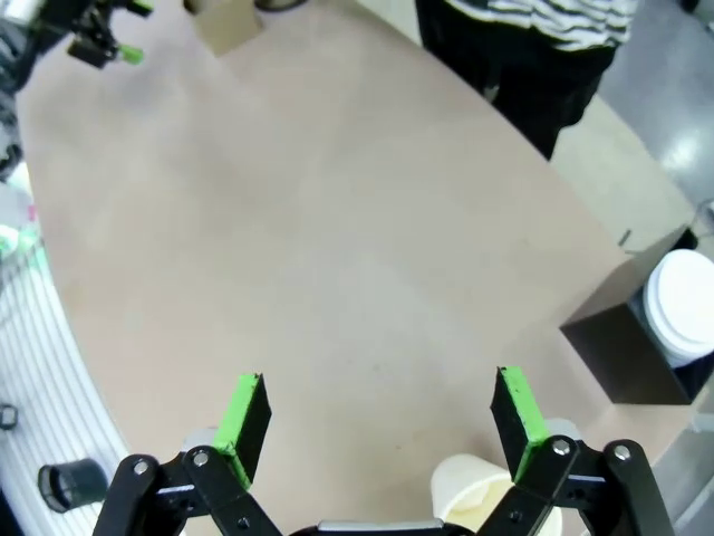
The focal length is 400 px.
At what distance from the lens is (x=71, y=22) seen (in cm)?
34.5

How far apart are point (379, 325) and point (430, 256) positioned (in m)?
0.09

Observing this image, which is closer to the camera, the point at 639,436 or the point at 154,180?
the point at 639,436

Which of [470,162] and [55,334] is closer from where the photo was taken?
[470,162]

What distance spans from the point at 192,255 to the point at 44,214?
0.30 meters

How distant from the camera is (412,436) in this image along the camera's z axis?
382 mm

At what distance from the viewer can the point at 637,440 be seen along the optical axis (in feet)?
1.16

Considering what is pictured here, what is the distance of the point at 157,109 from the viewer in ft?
1.68

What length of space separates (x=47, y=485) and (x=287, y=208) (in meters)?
0.56

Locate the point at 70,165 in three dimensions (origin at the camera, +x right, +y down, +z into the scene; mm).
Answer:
(-447, -173, 507)

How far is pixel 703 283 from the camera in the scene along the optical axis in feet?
0.81

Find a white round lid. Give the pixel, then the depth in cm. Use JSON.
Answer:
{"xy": [686, 306], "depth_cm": 24.5}

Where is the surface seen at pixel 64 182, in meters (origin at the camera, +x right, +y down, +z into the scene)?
(-0.452, -0.146, 0.501)

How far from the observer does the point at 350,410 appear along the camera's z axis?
0.39 meters

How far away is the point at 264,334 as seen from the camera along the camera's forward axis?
0.42 m

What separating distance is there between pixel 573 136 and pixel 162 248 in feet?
5.00

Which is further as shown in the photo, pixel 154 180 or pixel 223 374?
pixel 154 180

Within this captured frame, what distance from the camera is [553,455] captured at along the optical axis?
92 mm
